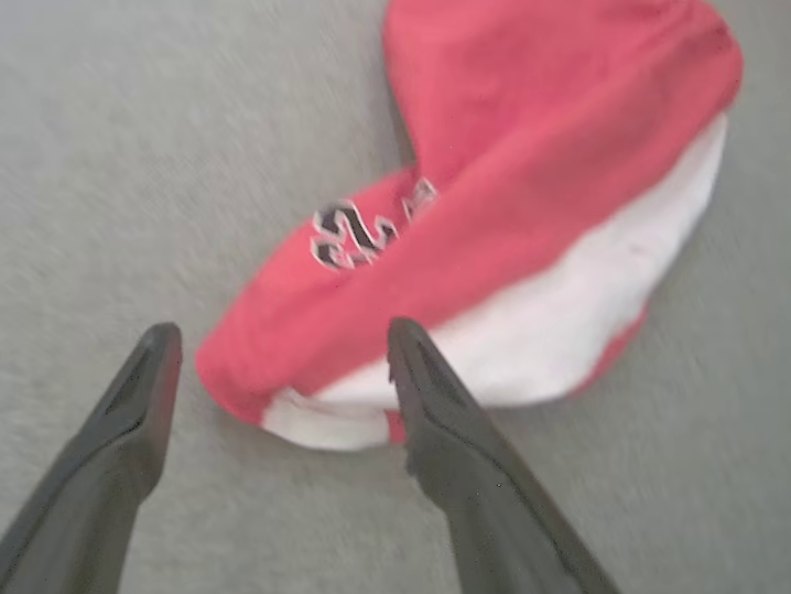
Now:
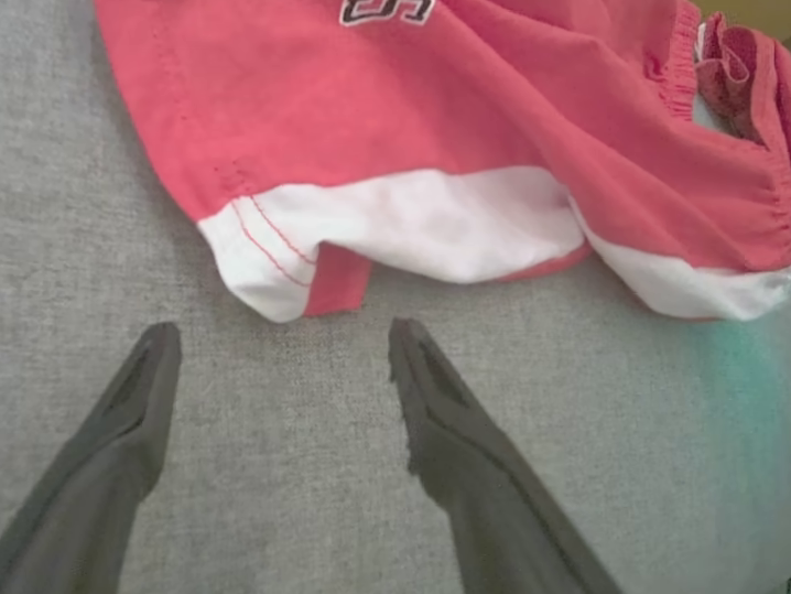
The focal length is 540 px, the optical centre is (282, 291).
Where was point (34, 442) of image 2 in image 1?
[372, 498]
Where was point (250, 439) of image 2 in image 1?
hidden
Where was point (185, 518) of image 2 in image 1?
hidden
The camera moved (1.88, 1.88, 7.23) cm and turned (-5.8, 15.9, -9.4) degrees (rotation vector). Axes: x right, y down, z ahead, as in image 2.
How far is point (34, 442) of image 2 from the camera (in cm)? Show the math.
Same point in image 1: (372, 498)
Lens distortion: small
With the camera's turn undone = (372, 498) rotated by (5.8, -15.9, 9.4) degrees = (192, 437)
Parallax in x = 192 - 34 = 158 px
Pixels from centre = 192 - 282 = -90 px
Depth = (focal length · move right - pixels from centre · move ahead) / parallax = (540 · 1.88 - (-90) · 7.23) / 158 = (1015.2 - (-650.7)) / 158 = 1665.9 / 158 = 10.5 cm
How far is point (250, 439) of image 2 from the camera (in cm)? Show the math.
Same point in image 1: hidden, so can't triangulate
Depth by eye ≈ 12.6 cm
